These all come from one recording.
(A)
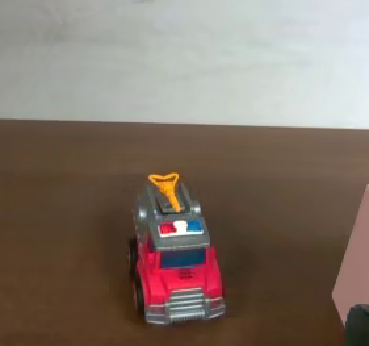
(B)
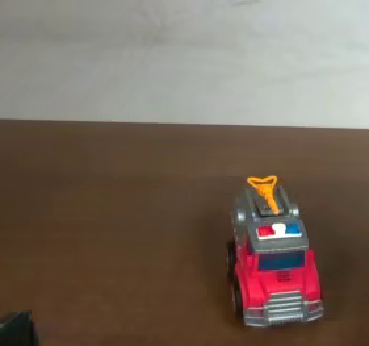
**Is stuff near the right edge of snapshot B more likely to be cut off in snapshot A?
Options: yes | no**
no

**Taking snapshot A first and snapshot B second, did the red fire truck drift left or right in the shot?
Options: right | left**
right

